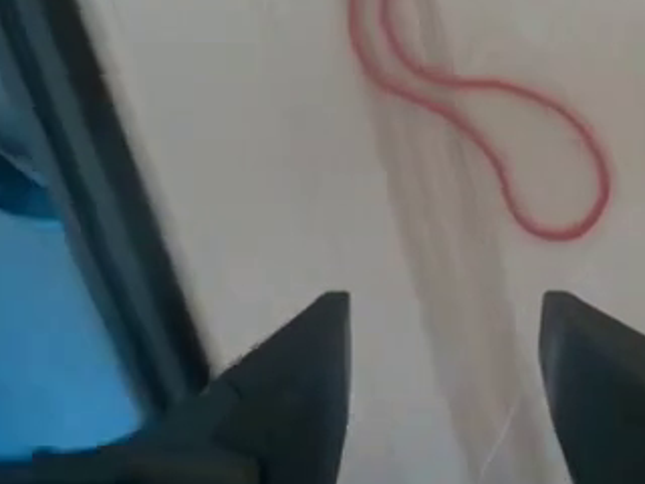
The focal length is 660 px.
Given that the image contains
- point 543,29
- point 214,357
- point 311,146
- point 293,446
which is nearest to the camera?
point 293,446

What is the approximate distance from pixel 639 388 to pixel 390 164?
11.9 cm

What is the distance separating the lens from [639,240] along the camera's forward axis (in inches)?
6.87

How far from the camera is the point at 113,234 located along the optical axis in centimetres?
20.1

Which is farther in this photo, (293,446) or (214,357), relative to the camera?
(214,357)

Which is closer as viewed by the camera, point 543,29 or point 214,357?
point 543,29

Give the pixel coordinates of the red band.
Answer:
(603, 174)

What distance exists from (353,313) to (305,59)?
7.6 centimetres

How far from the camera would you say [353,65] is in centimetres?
17.4

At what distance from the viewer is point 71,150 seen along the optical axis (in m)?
0.194

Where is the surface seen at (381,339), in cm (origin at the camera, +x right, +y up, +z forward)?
(1.9, -3.0, 20.0)

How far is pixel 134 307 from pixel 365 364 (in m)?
0.073

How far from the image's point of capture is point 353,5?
0.169 meters

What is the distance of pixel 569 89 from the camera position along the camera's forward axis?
0.165m

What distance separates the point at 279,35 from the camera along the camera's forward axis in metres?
0.175

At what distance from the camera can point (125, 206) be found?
199mm

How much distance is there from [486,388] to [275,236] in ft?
0.260

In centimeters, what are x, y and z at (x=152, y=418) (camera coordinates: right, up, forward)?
(-5.5, -5.7, 22.2)
